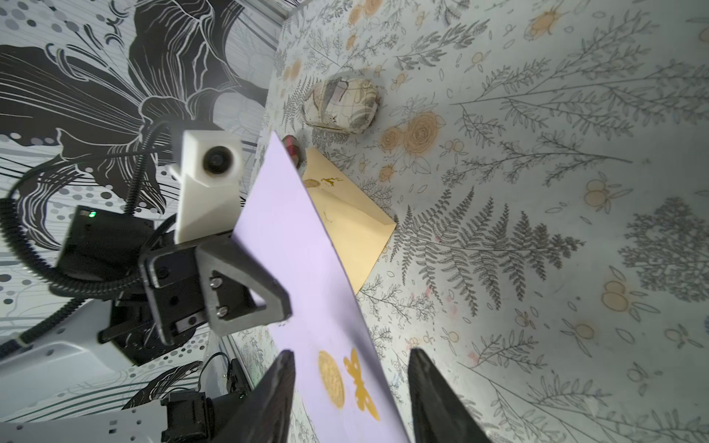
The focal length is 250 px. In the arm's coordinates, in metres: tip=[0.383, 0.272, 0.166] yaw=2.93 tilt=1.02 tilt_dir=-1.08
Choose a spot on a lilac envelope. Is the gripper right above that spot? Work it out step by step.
Lilac envelope: at (279, 229)
Spot straight below the gripper: (373, 357)
Gap right in the picture ≈ -0.052 m
Gap up in the picture ≈ 0.055 m
Picture right, in the arm's axes = (cos(yaw), sin(yaw)) = (cos(2.93), sin(2.93)) = (-0.978, 0.210)
Picture up, in the arm's axes = (-sin(yaw), cos(yaw)) = (-0.210, -0.978)
Move = gap right * picture right + gap up * picture up = -0.052 * (-0.978, 0.210) + 0.055 * (-0.210, -0.978) = (0.039, -0.065) m
New position = tip + move = (0.383, 0.272) + (0.039, -0.065) = (0.422, 0.207) m
Length of the move = sqrt(0.039^2 + (-0.065)^2) = 0.076 m
Lined up (within 0.02 m)? 0.076 >= 0.02, so no
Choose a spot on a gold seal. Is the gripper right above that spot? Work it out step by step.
Gold seal: at (331, 375)
Spot straight below the gripper: (373, 357)
Gap right in the picture ≈ -0.039 m
Gap up in the picture ≈ -0.017 m
Picture right, in the arm's axes = (cos(yaw), sin(yaw)) = (cos(2.93), sin(2.93)) = (-0.978, 0.210)
Picture up, in the arm's axes = (-sin(yaw), cos(yaw)) = (-0.210, -0.978)
Move = gap right * picture right + gap up * picture up = -0.039 * (-0.978, 0.210) + (-0.017) * (-0.210, -0.978) = (0.042, 0.008) m
New position = tip + move = (0.383, 0.272) + (0.042, 0.008) = (0.425, 0.280) m
Length of the move = sqrt(0.042^2 + 0.008^2) = 0.043 m
Lined up (within 0.02 m)? 0.043 >= 0.02, so no
